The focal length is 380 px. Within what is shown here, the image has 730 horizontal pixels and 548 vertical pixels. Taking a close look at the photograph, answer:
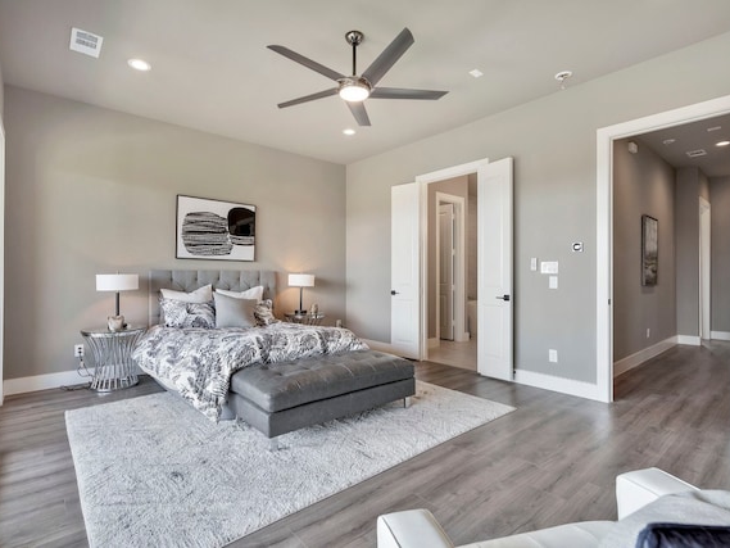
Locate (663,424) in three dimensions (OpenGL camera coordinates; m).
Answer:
(2.42, -1.22, -3.18)

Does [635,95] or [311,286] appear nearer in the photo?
[635,95]

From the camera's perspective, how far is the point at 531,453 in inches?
104

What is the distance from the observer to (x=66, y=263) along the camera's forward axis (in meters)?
3.97

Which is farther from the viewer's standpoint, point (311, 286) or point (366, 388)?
point (311, 286)

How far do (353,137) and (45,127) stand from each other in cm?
351

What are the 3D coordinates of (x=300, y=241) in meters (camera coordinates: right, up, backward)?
(-1.03, 0.51, -6.01)

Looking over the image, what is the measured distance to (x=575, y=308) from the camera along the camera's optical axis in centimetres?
395

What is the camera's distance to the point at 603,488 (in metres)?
2.22

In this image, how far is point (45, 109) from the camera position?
3864mm

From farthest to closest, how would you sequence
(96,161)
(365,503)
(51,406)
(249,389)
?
(96,161)
(51,406)
(249,389)
(365,503)

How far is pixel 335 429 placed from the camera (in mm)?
2943

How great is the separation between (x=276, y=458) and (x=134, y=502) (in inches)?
32.1

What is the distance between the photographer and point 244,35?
2.96m

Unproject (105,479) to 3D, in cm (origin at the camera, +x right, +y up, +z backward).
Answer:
(-151, -119, -216)

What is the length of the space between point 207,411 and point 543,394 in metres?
3.21

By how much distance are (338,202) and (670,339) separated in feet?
19.9

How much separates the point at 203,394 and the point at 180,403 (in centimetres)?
76

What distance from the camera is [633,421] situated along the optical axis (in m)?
3.23

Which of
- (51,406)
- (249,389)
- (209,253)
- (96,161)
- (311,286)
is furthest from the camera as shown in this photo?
(311,286)

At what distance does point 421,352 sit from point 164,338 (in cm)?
331

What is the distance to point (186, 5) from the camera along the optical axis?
263 cm
